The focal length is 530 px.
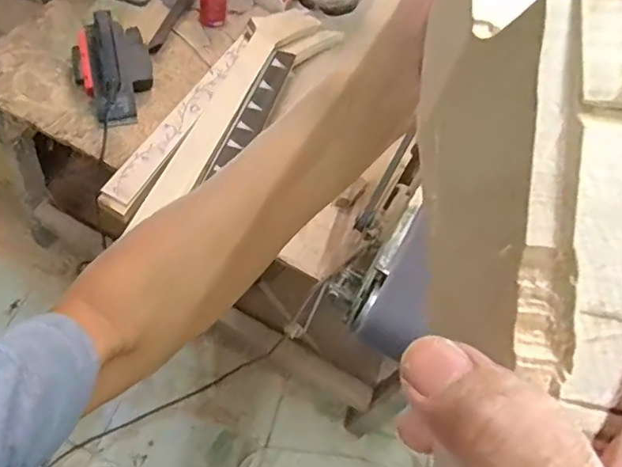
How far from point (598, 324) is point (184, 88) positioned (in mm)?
1038

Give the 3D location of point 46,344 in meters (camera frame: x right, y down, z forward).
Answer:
(-0.150, 0.063, 0.275)

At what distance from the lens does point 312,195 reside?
34.0cm

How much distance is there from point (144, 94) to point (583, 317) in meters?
1.023

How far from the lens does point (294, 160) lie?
32.8cm

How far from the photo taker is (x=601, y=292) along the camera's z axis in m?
0.138

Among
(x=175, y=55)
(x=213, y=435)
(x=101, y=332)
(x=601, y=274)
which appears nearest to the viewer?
(x=601, y=274)

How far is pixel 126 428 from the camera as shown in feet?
4.380

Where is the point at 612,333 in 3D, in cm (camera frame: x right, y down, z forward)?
(6.4, 2.2, 13.8)

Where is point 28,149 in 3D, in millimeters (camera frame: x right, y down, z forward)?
(-715, -213, 1205)

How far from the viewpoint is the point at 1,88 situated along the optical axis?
95.4cm

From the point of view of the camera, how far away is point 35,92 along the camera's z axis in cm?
97.8

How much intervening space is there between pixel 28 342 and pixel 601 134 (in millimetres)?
268

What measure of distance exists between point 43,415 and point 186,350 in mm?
1224

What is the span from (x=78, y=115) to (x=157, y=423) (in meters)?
0.825

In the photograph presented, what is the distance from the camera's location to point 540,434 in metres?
0.115

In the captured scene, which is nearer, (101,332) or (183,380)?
(101,332)

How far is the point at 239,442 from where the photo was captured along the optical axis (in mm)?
1389

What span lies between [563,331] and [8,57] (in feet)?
3.922

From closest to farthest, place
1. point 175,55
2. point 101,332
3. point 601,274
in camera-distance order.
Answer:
1. point 601,274
2. point 101,332
3. point 175,55

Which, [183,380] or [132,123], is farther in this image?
[183,380]

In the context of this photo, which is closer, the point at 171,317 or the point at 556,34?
the point at 556,34

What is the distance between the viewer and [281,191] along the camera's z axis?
0.331 m
